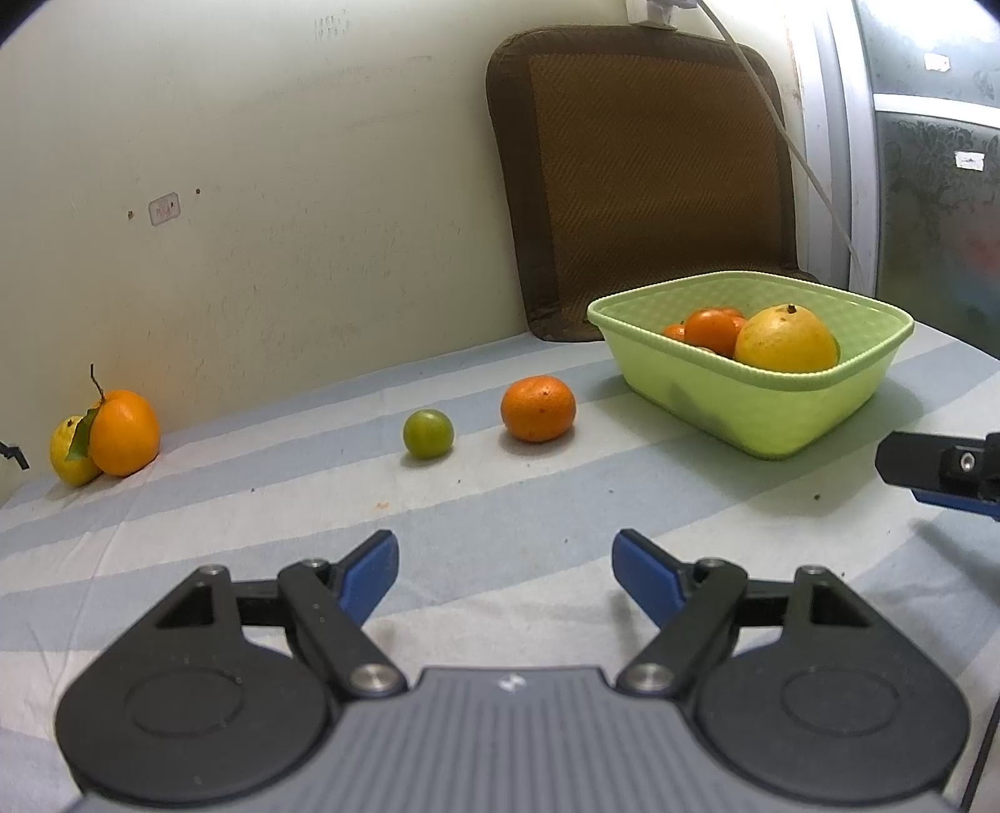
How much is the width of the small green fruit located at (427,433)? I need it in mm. About 30 millimeters, judging by the image.
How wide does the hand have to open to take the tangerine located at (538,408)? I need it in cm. Close to 4 centimeters.
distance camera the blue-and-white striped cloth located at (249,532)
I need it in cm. The depth is 23 centimeters.
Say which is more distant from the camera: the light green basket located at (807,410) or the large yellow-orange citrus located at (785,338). The large yellow-orange citrus, by depth.
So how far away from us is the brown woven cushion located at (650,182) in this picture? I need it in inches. About 16 inches.
